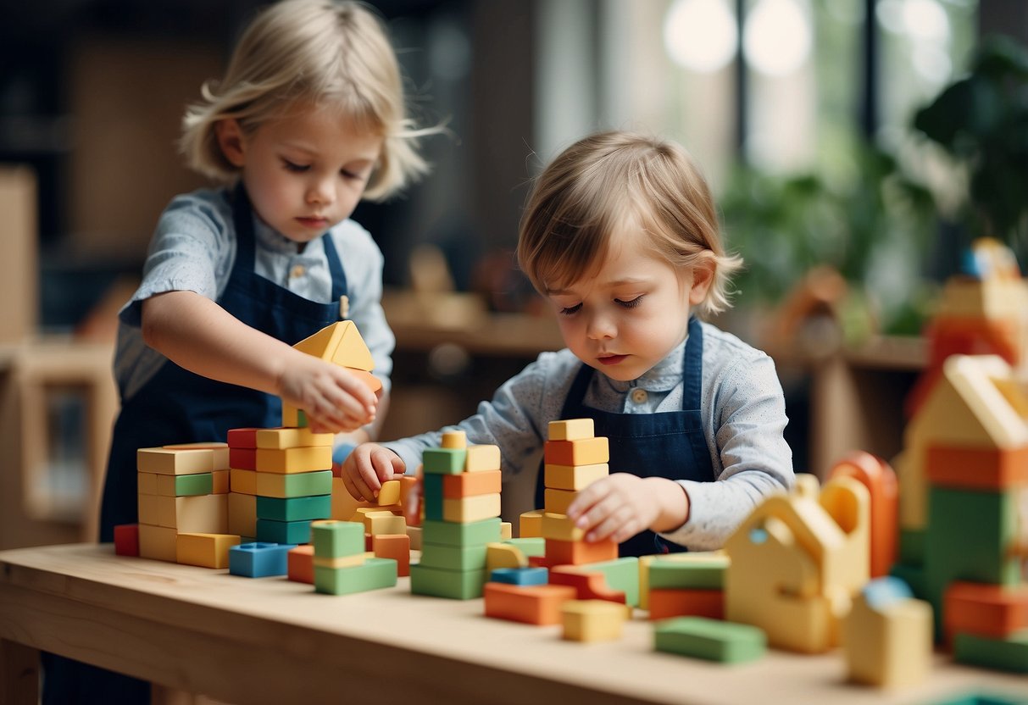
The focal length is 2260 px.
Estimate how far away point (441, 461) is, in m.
1.53
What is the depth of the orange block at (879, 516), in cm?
142.1
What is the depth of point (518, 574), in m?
1.48
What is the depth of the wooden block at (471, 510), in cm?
152.5
